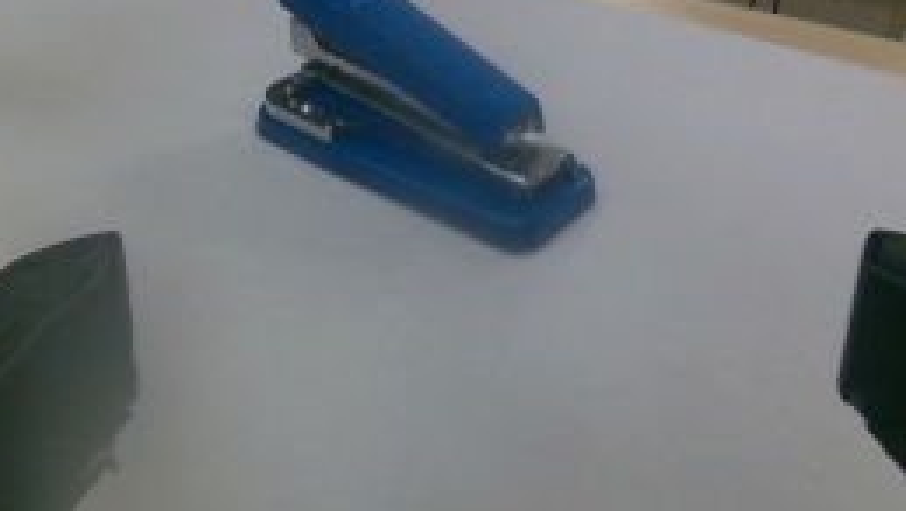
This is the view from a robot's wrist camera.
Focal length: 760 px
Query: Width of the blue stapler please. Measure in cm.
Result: 5.7 cm
